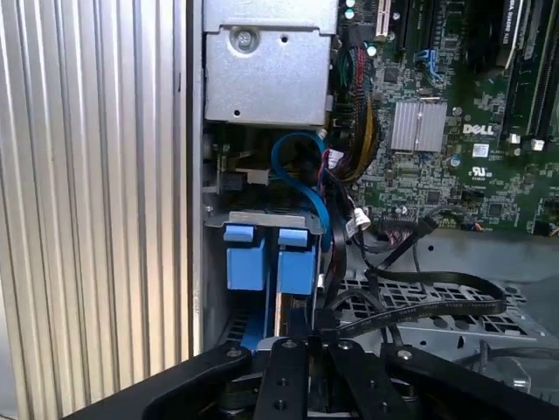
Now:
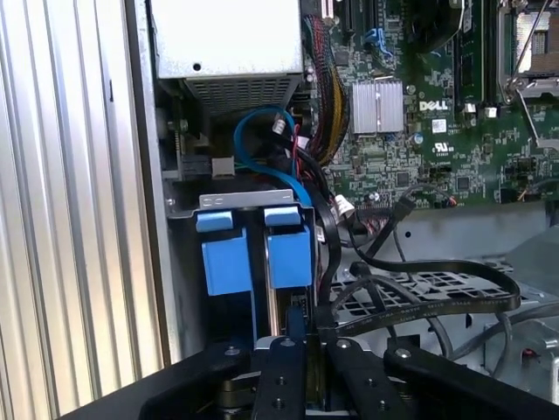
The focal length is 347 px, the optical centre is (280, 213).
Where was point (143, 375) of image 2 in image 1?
[181, 325]
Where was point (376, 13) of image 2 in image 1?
[433, 33]
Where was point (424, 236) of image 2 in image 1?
[446, 252]
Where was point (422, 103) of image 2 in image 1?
[466, 126]
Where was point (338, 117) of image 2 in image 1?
[368, 144]
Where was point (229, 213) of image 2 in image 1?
[251, 229]
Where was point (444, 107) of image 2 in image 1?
[489, 132]
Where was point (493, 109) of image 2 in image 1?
[541, 142]
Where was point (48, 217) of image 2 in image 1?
[120, 186]
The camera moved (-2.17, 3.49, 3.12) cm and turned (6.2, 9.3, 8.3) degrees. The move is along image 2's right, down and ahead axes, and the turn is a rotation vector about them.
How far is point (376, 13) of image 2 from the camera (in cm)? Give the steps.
Same point in image 1: (433, 33)
Lens distortion: small
Corrected for the turn = (433, 33) rotated by (-6.2, -9.3, -8.3) degrees = (342, 71)
Shift in y = 71 - 13 = 58 px
Pixels from centre = 71 - 213 = -142 px
Depth = (focal length * move down - pixels from centre * move ahead) / shift = (347 * 3.49 - (-142) * 3.12) / 58 = (1211.03 - (-443.04)) / 58 = 1654.07 / 58 = 28.5 cm
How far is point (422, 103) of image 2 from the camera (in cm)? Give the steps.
Same point in image 1: (466, 126)
Lens distortion: small
Corrected for the turn = (466, 126) rotated by (-6.2, -9.3, -8.3) degrees = (385, 150)
Shift in y = 150 - 103 = 47 px
Pixels from centre = 150 - 213 = -63 px
Depth = (focal length * move down - pixels from centre * move ahead) / shift = (347 * 3.49 - (-63) * 3.12) / 47 = (1211.03 - (-196.56)) / 47 = 1407.59 / 47 = 29.9 cm
